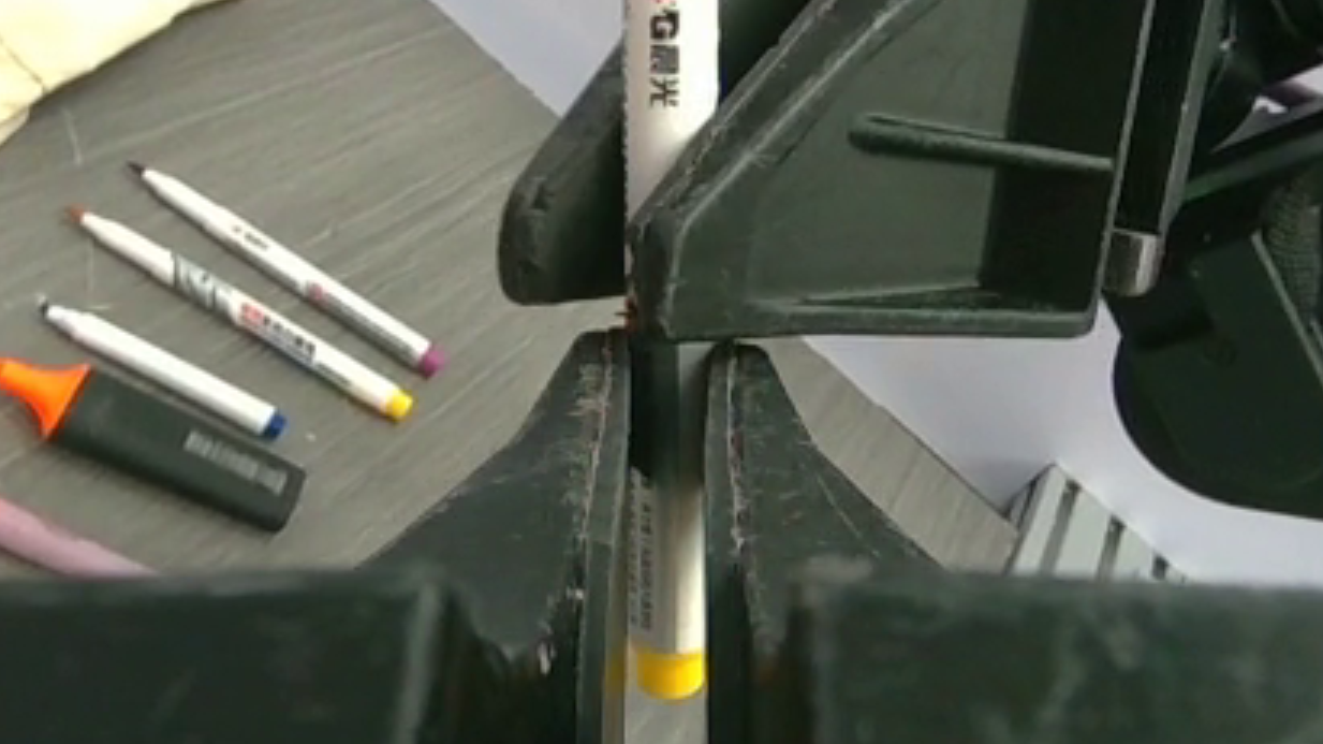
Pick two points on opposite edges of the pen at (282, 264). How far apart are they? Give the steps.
Real span ≈ 13.4 cm
Edges: (130, 165), (438, 365)
Span in the image = √((438 − 130)² + (365 − 165)²) = 367 px
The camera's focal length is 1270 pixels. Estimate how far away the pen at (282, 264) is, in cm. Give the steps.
Depth = focal length × real span / span in the image = 1270 × 13.4 / 367 = 46.4 cm
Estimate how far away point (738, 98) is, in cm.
13.6
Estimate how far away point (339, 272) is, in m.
0.48
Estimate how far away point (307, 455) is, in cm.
41.8
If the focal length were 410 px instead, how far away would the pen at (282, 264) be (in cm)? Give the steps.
Depth = focal length × real span / span in the image = 410 × 13.4 / 367 = 15.0 cm
